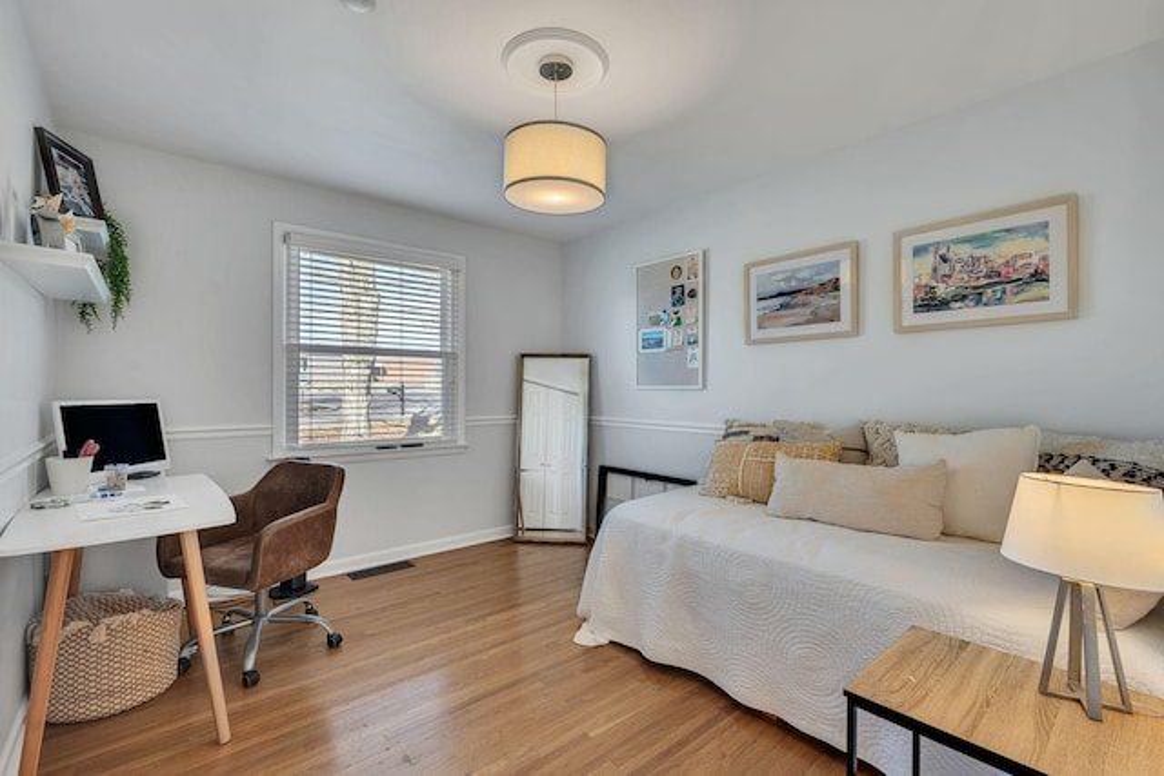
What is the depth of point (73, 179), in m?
2.270
